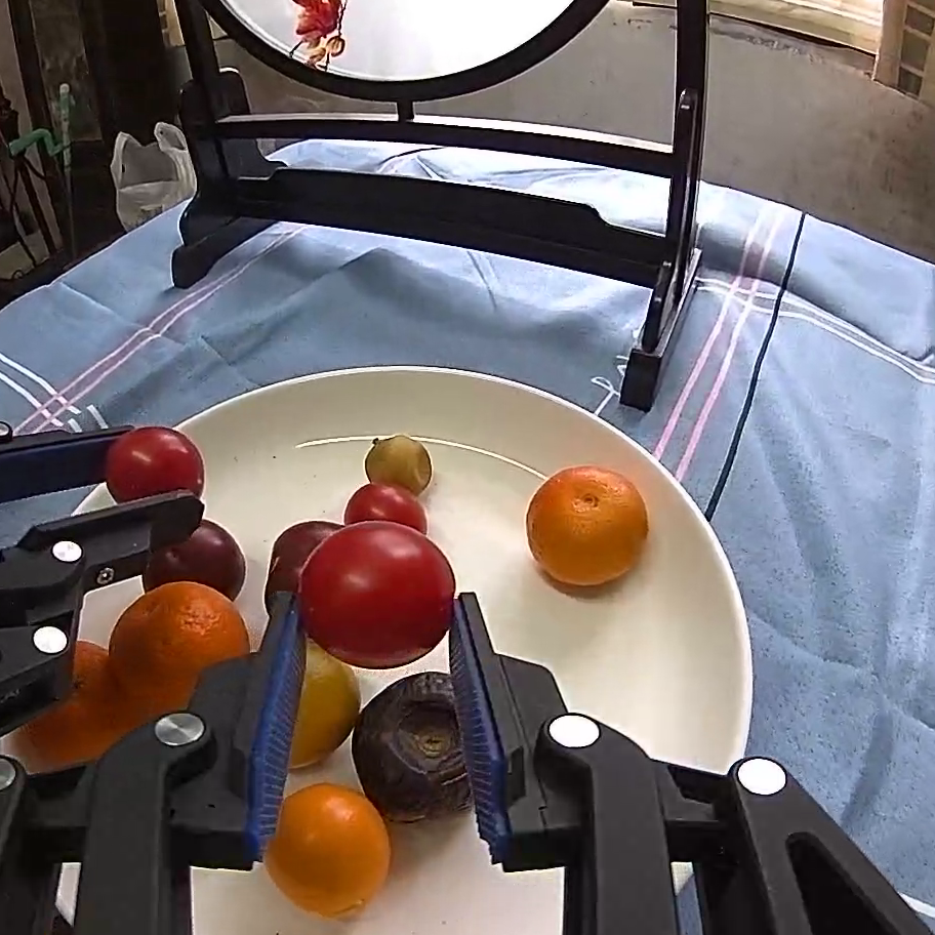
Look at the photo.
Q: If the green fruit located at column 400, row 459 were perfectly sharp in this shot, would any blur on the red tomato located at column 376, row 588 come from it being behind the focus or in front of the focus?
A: in front of the focus
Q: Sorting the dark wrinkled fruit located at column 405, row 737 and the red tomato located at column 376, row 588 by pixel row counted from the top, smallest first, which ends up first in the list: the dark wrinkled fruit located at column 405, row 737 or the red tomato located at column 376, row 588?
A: the red tomato
